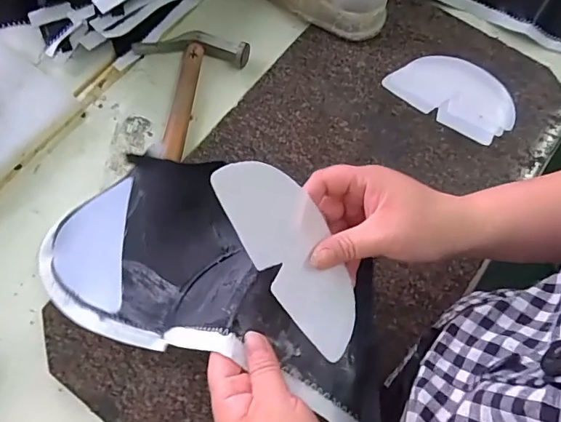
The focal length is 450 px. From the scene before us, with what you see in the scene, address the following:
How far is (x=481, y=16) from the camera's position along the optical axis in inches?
24.65

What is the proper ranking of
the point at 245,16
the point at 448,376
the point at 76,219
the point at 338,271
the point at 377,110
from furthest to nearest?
the point at 245,16 → the point at 377,110 → the point at 76,219 → the point at 338,271 → the point at 448,376

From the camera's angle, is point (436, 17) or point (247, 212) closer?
point (247, 212)

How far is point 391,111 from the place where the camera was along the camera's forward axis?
21.90 inches

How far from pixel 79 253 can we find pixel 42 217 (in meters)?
0.079

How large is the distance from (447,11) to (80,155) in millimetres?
533

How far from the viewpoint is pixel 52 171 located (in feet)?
1.753

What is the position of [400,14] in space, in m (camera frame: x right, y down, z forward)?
(0.164, -0.267, 0.607)

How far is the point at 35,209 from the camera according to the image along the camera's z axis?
51.8 centimetres

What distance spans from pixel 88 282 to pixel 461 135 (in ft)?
1.510

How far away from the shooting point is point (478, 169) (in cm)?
52.9

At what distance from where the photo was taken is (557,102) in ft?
1.869

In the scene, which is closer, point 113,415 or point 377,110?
point 113,415

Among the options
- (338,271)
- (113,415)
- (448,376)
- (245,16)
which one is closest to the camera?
(448,376)

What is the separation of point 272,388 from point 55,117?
44.5 cm

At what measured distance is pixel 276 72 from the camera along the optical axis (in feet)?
1.868

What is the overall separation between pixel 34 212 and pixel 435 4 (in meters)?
0.595

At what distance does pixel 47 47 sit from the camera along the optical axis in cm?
57.3

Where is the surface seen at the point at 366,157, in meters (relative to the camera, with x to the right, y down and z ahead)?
(0.103, -0.064, 0.534)

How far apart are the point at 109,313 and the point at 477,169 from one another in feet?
1.440

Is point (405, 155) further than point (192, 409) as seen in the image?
Yes

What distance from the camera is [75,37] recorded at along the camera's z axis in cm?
57.5

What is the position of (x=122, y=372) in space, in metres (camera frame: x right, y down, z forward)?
(-0.157, 0.160, 0.443)
